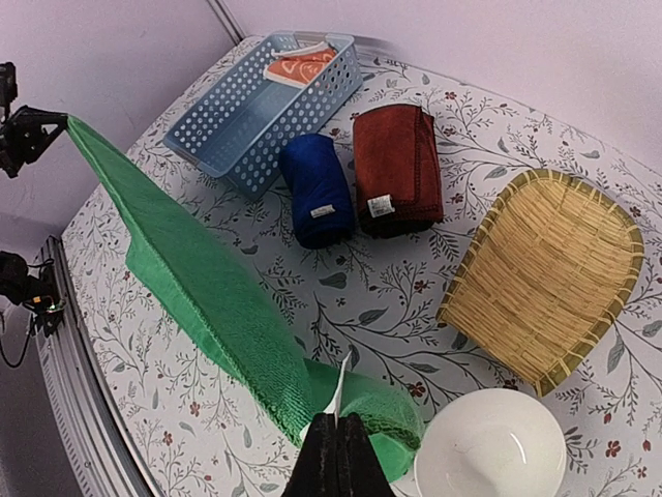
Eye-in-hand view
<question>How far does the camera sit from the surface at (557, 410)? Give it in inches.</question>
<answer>10.0 in from the camera.</answer>
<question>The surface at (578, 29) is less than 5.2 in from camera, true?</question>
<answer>No</answer>
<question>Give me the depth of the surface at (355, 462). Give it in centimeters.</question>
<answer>That's 6.7 cm.</answer>
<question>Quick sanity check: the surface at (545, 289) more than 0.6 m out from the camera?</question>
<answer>No</answer>
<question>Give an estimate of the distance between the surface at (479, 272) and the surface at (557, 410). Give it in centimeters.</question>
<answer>Close to 15.4 cm.</answer>
